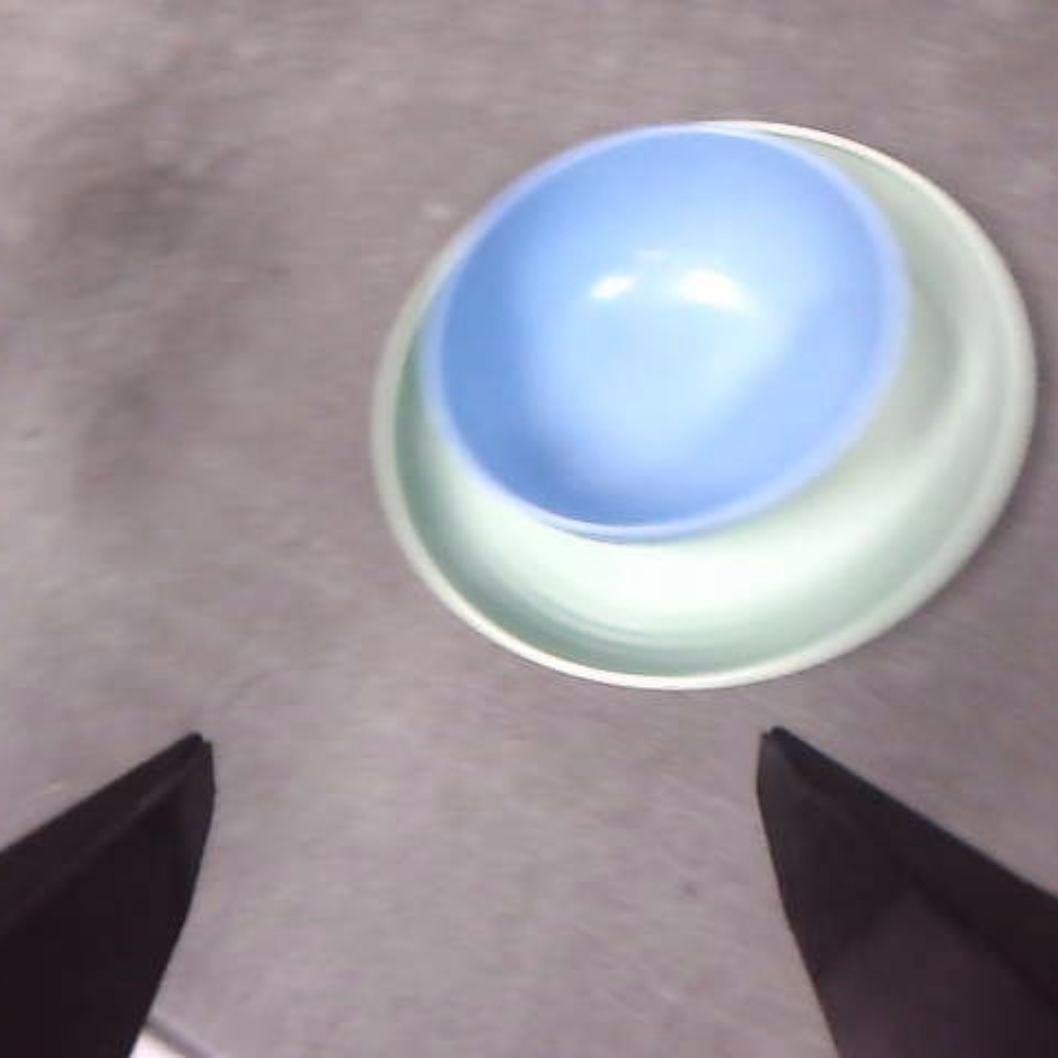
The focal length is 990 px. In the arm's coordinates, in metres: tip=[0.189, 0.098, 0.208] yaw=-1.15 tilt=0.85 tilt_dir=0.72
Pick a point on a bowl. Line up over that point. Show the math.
Bowl: pixel (655, 331)
Going straight down, the gripper lands at: (690, 891)
Gap right in the picture ≈ 0.004 m
Gap up in the picture ≈ 0.190 m
Picture right, in the arm's axes = (cos(yaw), sin(yaw)) = (cos(-1.15), sin(-1.15)) = (0.408, -0.913)
Picture up, in the arm's axes = (-sin(yaw), cos(yaw)) = (0.913, 0.408)
Move = gap right × picture right + gap up × picture up = 0.004 × (0.408, -0.913) + 0.190 × (0.913, 0.408) = (0.175, 0.074) m
New position = tip + move = (0.189, 0.098) + (0.175, 0.074) = (0.364, 0.172) m
Length of the move = √(0.175² + 0.074²) = 0.190 m
Already lined up (within 0.02 m)? 0.190 ≥ 0.02, so no
